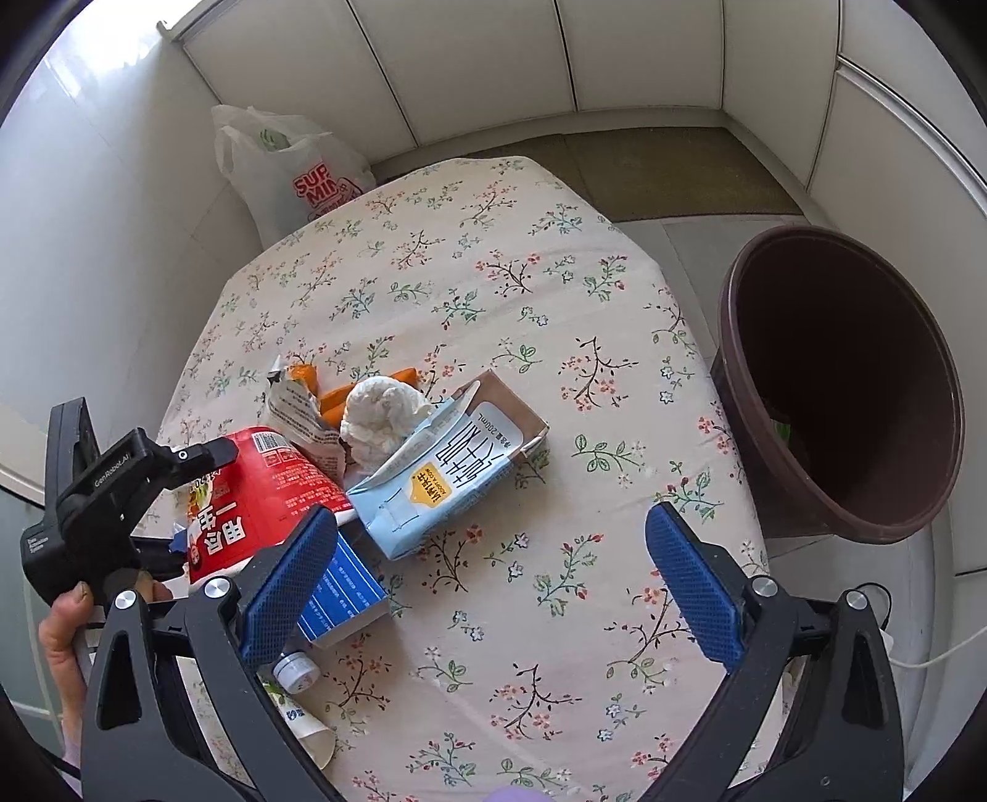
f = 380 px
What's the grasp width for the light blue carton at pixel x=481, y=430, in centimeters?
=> ~5.4 centimeters
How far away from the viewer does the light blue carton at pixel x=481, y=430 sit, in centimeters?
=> ~21.4 centimeters
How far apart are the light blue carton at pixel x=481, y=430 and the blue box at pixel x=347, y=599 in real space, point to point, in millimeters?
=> ~123 millimeters
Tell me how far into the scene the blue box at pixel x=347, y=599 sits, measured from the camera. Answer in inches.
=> ~7.0 inches
